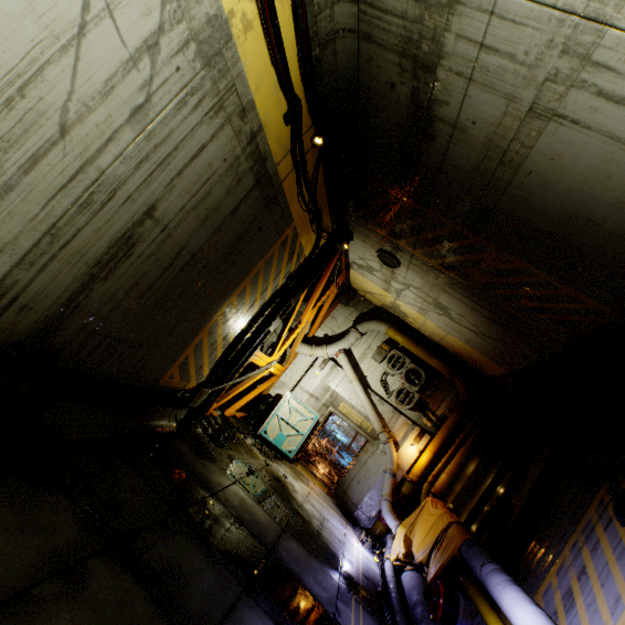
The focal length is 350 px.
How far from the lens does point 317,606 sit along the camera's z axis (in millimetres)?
5983

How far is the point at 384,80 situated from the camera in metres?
5.44

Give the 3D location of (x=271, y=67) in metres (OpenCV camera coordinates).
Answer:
(-0.55, -3.23, 4.68)

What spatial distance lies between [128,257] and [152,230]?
0.48m

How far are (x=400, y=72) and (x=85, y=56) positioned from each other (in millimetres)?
4077

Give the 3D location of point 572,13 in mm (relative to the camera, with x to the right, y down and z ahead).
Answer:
(2461, -2831, 3453)

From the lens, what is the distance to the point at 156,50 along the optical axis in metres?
3.39

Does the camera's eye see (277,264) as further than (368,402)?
No

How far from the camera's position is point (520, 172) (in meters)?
5.26

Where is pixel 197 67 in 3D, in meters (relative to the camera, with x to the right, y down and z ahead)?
(-1.26, -2.66, 3.84)

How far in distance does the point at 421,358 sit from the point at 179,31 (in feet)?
41.8

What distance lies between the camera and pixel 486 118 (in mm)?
4898

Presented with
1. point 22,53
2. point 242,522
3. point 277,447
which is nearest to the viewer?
point 22,53

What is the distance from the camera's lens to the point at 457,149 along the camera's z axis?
222 inches

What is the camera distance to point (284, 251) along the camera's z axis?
8155 millimetres

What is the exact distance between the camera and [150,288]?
5.25m

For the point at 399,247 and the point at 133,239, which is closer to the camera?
the point at 133,239

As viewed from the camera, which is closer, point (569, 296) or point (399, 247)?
point (569, 296)

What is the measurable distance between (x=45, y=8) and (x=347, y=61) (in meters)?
4.20

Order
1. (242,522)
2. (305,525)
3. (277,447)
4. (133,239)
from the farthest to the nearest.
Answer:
(277,447)
(305,525)
(242,522)
(133,239)

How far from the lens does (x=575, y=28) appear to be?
3523 millimetres

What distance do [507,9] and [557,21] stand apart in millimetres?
506

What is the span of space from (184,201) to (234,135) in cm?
114
